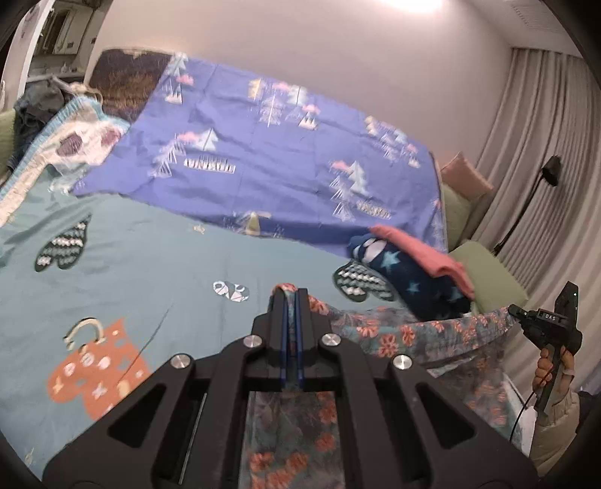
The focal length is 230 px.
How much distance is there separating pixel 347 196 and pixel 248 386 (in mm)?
778

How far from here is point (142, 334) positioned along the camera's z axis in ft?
0.640

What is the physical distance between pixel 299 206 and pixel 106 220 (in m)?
0.503

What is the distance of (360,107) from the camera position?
105.6 cm

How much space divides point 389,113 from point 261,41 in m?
0.791

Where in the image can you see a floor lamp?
[550, 171]

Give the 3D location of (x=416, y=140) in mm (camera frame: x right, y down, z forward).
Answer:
(741, -568, 1134)

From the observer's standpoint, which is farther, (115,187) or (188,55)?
(188,55)

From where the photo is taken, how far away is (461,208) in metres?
1.136

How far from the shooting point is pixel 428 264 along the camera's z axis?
0.359 meters

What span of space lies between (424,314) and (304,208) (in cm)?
43.2

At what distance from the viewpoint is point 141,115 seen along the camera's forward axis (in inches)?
27.62

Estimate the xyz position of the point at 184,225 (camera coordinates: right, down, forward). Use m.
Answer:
(-0.193, -0.022, 0.387)

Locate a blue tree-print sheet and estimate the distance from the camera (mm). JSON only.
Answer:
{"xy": [262, 165], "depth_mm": 728}

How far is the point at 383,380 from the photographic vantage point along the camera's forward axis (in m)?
0.063

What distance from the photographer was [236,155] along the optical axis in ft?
2.372

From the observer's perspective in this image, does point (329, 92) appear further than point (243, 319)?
Yes

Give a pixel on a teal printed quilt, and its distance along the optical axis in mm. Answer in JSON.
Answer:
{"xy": [157, 271], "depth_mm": 277}

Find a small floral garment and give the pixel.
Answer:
[397, 334]

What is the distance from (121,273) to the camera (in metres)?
0.261

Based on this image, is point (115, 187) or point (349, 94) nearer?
point (115, 187)
